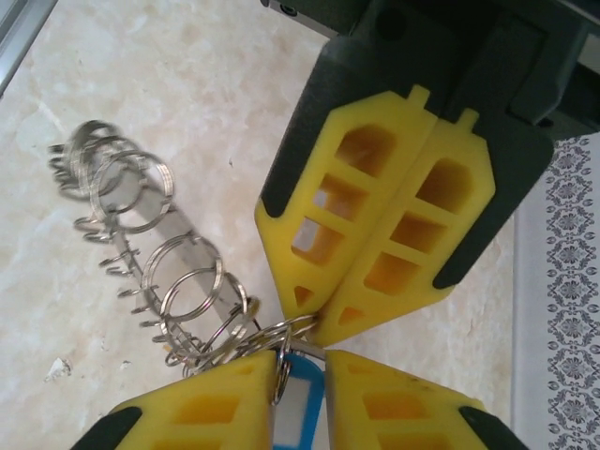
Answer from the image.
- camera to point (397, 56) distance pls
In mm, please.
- 69 mm.
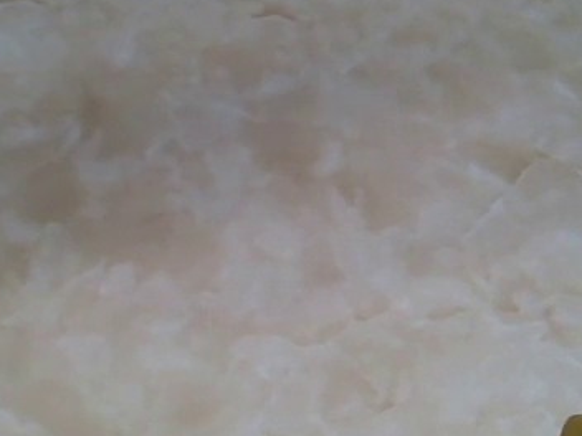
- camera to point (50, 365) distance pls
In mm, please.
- 304 mm.
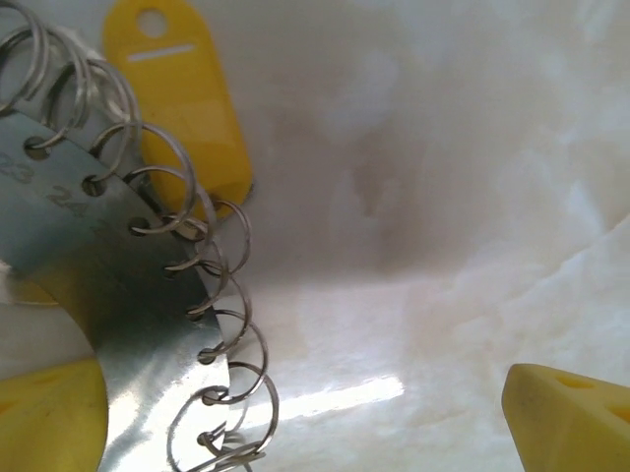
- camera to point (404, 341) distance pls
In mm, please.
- 117 mm.
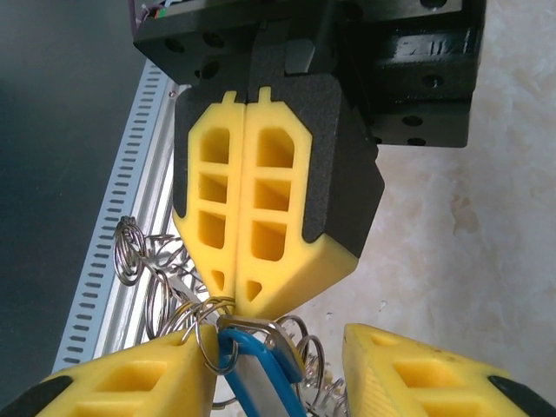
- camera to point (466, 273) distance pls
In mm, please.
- 340 mm.
